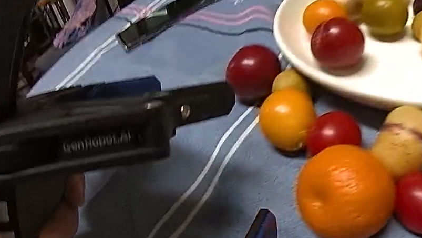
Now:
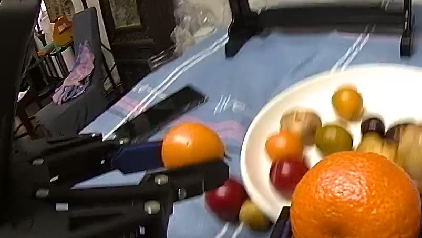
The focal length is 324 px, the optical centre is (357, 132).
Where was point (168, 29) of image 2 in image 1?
out of view
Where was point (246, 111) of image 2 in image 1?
out of view
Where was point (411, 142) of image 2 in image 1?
out of view
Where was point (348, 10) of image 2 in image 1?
out of view
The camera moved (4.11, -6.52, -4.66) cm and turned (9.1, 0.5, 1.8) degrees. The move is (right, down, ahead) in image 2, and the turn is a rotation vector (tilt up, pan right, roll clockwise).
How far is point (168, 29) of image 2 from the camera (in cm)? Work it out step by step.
Match in image 1: out of view, so can't triangulate
Depth ~ 140.6 cm
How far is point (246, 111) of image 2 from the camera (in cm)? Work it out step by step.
Match in image 1: out of view, so can't triangulate
Depth ~ 40.4 cm
